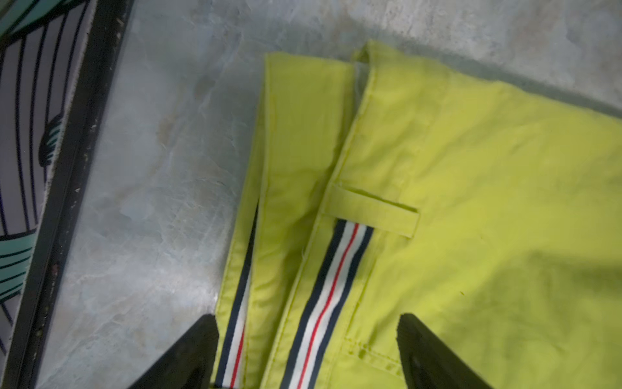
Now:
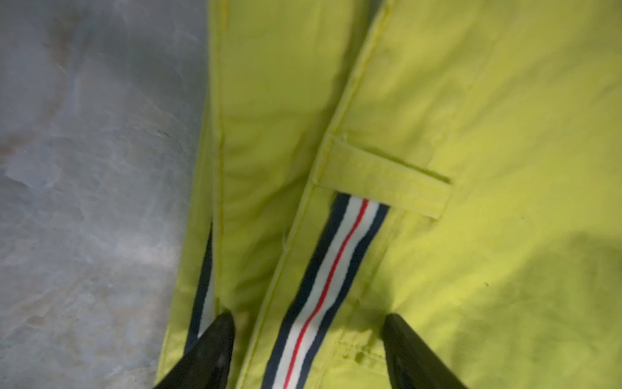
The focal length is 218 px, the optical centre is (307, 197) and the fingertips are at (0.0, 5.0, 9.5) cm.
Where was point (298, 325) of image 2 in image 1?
[313, 319]
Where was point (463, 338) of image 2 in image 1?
[446, 338]
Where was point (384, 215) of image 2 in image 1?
[370, 234]
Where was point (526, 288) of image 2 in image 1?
[495, 296]
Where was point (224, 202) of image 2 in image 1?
[265, 226]
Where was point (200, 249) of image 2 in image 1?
[240, 262]
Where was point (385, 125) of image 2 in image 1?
[365, 176]
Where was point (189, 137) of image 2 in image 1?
[236, 185]
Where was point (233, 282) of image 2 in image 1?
[266, 286]
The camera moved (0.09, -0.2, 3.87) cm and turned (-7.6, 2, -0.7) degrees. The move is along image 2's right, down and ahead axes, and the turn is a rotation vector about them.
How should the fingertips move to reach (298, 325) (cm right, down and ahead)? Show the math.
In image 1: (313, 319)
Lens distortion: small
Corrected for the turn = (313, 319) rotated by (7.6, -2, 0.7) degrees = (304, 283)
Parallax in y = 283 - 325 = -42 px
Pixels from centre = 283 - 197 = 86 px
Depth = (focal length * move down - pixels from centre * move ahead) / parallax = (218 * (-0.2) - 86 * 3.87) / (-42) = (-43.6 - 332.82) / (-42) = -376.42 / (-42) = 9.0 cm
Right of the camera: about -0.4 cm
Down from the camera: about 4.9 cm
Offset = (right, down, depth) - fingertips = (-0.4, 4.9, 9.0) - (0.0, 5.0, 9.5) = (-0.4, -0.1, -0.5) cm
Would closing now pinch that exact spot? yes
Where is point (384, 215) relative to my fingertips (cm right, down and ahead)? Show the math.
In image 1: (370, 234)
Lens distortion: small
Corrected for the turn = (370, 234) rotated by (7.6, -2, 0.7) degrees = (361, 205)
Parallax in x = 361 - 384 = -23 px
Pixels from centre = 361 - 307 = 54 px
Depth = (focal length * move right - pixels from centre * move ahead) / parallax = (218 * 0.09 - 54 * 3.87) / (-23) = (19.62 - 208.98) / (-23) = -189.36 / (-23) = 8.2 cm
Right of the camera = (x - centre x) * depth / focal length = (384 - 307) * 8.2 / 218 = 2.9 cm
Down from the camera = (y - centre y) * depth / focal length = (215 - 197) * 8.2 / 218 = 0.7 cm
Offset = (right, down, depth) - fingertips = (2.9, 0.7, 8.2) - (0.0, 5.0, 9.5) = (2.9, -4.3, -1.3) cm
Would closing now pinch that exact spot? no
